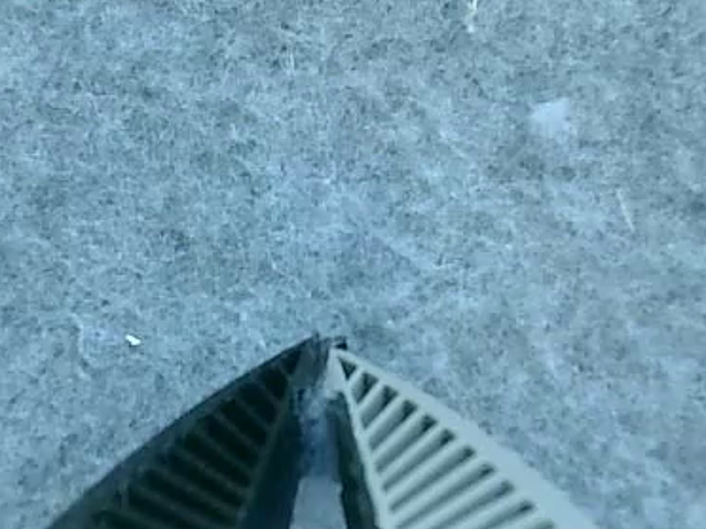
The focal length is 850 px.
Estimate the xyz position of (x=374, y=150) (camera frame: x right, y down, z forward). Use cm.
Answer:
(0.4, -1.9, 14.3)

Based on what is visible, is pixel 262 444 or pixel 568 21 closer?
pixel 262 444

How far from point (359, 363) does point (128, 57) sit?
7.3 cm

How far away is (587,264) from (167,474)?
2.85 inches

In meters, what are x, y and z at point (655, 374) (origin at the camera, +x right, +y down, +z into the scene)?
(0.047, 0.017, 0.133)

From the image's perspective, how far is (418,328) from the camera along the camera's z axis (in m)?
0.139

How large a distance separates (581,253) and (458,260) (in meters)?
0.019

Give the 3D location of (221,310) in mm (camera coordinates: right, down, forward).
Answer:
(-22, 8, 146)

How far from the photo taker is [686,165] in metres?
0.135

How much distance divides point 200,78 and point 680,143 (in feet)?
0.269

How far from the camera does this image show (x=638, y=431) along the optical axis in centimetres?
13.2

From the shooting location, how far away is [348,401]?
4.70 inches

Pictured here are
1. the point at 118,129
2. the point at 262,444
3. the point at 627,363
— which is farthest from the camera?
the point at 118,129

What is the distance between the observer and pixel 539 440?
135mm

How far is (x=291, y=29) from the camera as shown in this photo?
149 millimetres

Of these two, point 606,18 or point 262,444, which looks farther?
point 606,18

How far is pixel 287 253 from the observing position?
144mm

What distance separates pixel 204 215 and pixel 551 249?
5.9 cm

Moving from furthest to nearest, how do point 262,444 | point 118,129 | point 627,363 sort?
point 118,129, point 627,363, point 262,444

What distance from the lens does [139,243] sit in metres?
0.151

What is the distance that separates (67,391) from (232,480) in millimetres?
58

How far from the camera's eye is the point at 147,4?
156 mm
